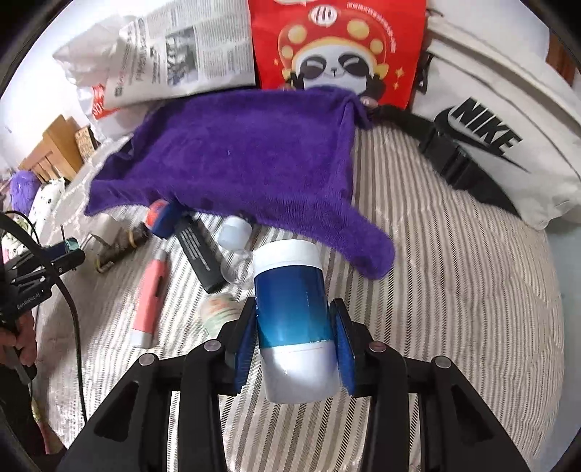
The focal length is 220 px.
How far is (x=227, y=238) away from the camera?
0.538 feet

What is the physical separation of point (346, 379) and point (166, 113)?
437mm

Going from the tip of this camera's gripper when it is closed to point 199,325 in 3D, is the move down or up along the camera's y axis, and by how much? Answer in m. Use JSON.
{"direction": "down", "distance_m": 0.023}

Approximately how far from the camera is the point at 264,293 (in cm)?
9.9

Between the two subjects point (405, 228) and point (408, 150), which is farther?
point (408, 150)

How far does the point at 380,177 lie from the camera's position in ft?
0.699

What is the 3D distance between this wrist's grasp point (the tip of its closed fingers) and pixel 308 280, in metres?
0.038

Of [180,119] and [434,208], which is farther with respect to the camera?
[180,119]

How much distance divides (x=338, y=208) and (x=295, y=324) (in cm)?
8.7

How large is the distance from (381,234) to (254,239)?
10.0cm

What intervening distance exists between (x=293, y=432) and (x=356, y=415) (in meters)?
0.042

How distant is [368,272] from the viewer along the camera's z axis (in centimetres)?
15.5

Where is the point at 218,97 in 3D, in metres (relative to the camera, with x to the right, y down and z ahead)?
(-0.121, -0.234, 0.279)

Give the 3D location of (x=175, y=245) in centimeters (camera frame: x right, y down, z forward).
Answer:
(-11.0, -0.1, 18.5)

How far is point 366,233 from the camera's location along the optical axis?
14.6cm

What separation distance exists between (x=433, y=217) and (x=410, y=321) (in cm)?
10.6

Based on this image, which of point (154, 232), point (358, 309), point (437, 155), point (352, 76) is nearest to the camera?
point (358, 309)

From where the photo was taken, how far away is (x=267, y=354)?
0.088 meters

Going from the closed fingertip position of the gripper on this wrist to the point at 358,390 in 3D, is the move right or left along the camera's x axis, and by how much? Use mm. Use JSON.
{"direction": "right", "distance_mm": 20}

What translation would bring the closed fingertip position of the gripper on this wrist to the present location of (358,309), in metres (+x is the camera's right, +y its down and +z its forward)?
(0.043, 0.008, 0.019)

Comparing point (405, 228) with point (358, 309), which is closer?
point (358, 309)

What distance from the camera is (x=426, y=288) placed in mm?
151

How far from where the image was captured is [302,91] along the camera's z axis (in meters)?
0.255

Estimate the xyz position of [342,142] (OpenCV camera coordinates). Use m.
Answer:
(0.044, -0.099, 0.193)

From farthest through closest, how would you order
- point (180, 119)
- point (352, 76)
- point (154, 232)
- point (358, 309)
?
point (180, 119)
point (352, 76)
point (154, 232)
point (358, 309)

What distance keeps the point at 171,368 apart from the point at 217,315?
0.059 m

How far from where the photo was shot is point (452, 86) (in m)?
0.169
